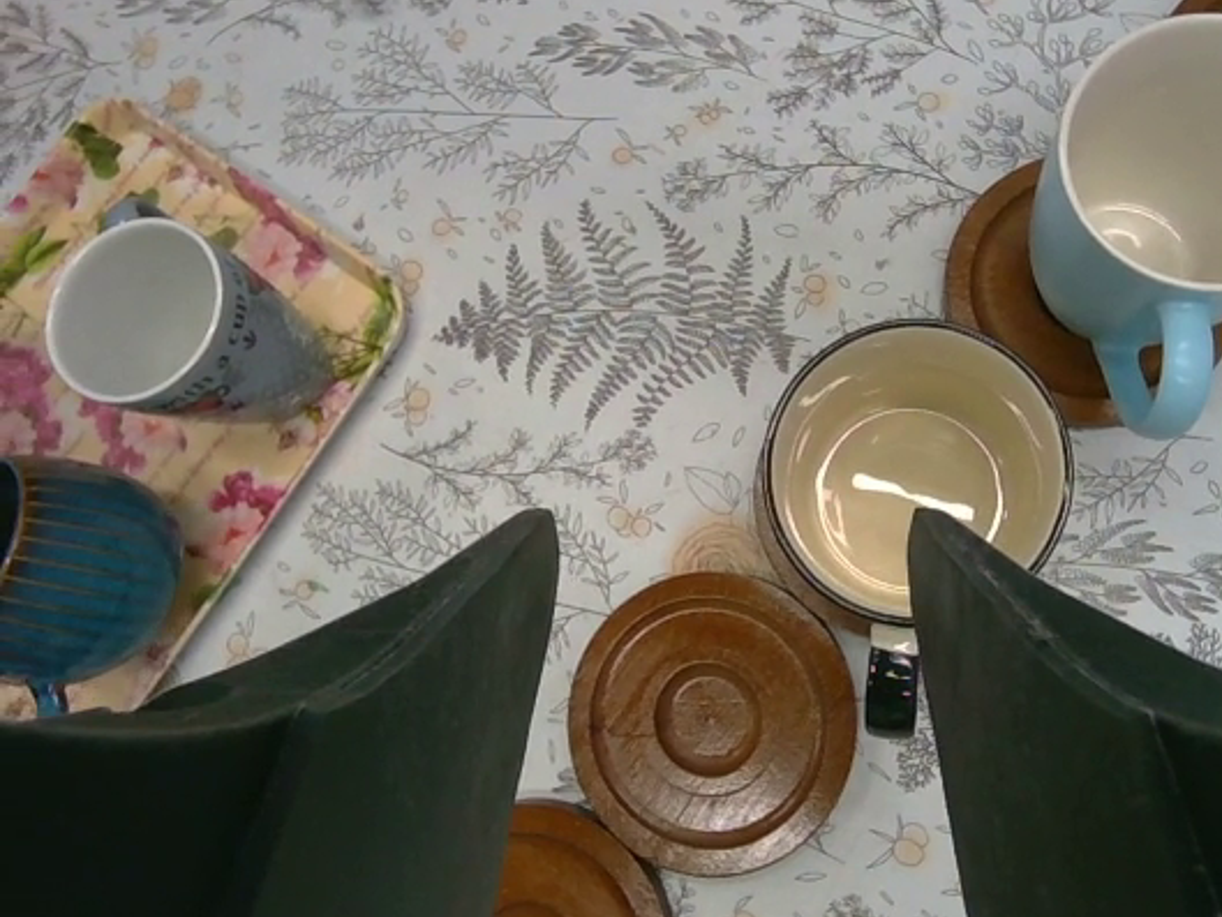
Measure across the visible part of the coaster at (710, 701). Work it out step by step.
Physical size: about 10.7 cm
Edges: (712, 573), (712, 874)
Apparent size = 874 - 573 = 301 px
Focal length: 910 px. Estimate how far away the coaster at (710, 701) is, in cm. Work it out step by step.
Distance = focal length * physical size / apparent size = 910 * 10.7 / 301 = 32.3 cm
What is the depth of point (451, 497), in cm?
38.2
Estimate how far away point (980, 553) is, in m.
0.12
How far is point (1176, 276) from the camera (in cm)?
34.5
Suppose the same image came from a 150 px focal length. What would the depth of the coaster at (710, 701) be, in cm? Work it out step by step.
Distance = focal length * physical size / apparent size = 150 * 10.7 / 301 = 5.3 cm
